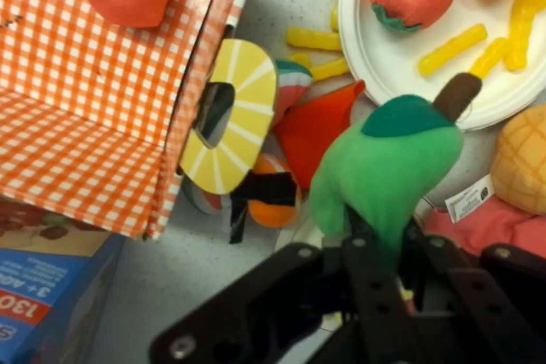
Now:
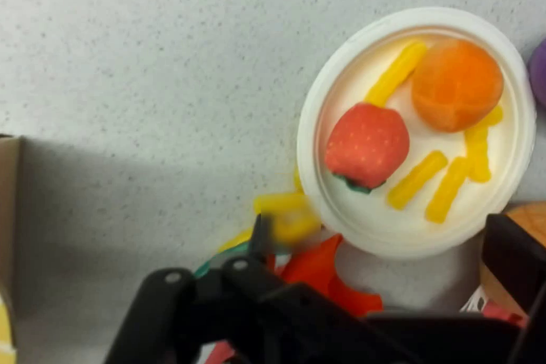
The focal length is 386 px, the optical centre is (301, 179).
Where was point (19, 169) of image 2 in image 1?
out of view
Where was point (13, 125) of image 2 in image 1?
out of view
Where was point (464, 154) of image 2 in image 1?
[505, 35]
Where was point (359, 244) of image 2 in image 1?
[378, 100]
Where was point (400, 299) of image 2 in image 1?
hidden
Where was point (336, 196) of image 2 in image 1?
[369, 47]
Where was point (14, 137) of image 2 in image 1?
out of view
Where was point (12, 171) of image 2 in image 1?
out of view
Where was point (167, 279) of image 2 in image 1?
on the gripper
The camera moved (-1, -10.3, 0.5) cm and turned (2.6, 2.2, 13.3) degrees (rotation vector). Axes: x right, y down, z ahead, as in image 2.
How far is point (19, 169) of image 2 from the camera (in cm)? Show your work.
Match in image 1: out of view, so can't triangulate
Estimated depth ≈ 24.8 cm
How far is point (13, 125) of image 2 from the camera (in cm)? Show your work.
Match in image 1: out of view, so can't triangulate
Estimated depth ≈ 24.0 cm
